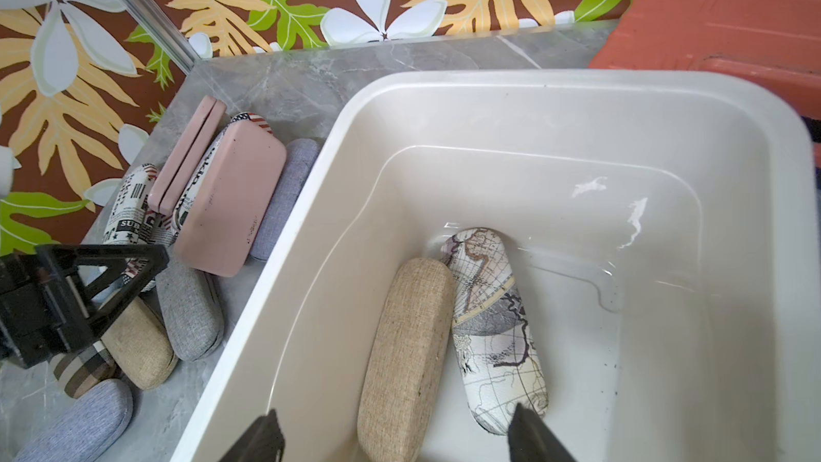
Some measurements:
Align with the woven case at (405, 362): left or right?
right
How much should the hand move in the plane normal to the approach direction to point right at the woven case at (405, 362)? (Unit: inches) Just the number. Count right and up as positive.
(0.6, -4.5)
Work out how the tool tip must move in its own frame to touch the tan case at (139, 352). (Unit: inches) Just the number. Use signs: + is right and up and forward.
(-11.2, -7.9, 9.3)
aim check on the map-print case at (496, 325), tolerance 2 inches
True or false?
False.
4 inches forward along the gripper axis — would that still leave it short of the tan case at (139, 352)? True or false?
True.
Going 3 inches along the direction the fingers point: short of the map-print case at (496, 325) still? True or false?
True.
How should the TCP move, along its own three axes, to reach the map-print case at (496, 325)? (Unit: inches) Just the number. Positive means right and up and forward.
(3.5, -3.7, 6.2)
